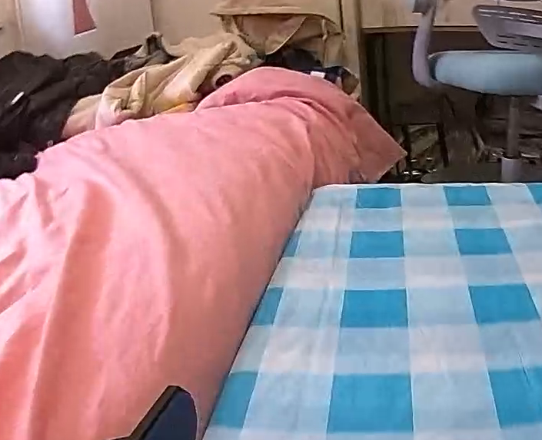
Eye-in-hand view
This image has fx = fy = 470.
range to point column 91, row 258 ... 0.446 metres
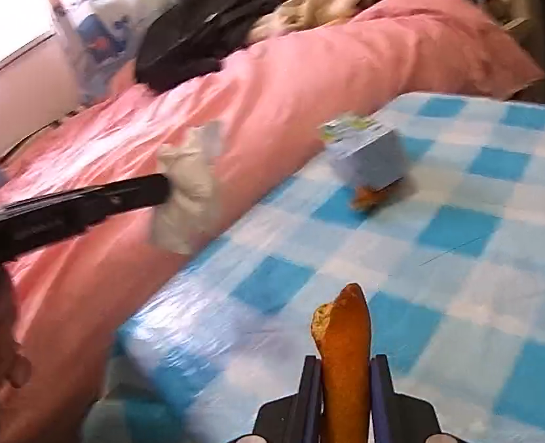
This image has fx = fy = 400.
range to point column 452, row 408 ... 0.181 metres
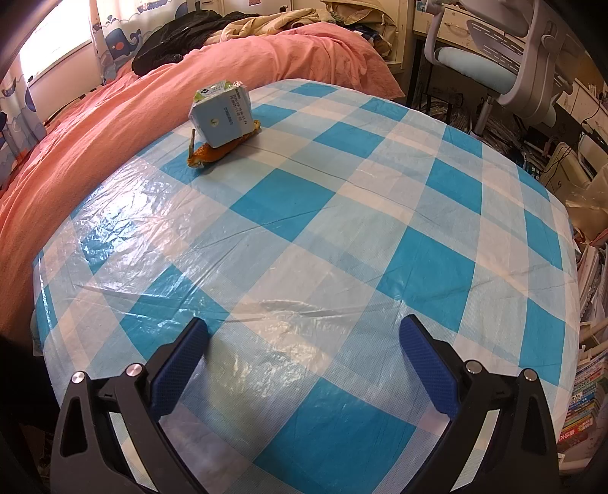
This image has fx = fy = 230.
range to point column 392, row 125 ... 0.226 metres
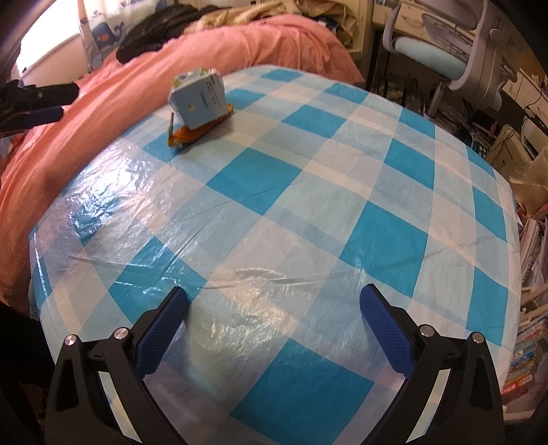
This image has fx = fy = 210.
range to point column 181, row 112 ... 0.155 metres
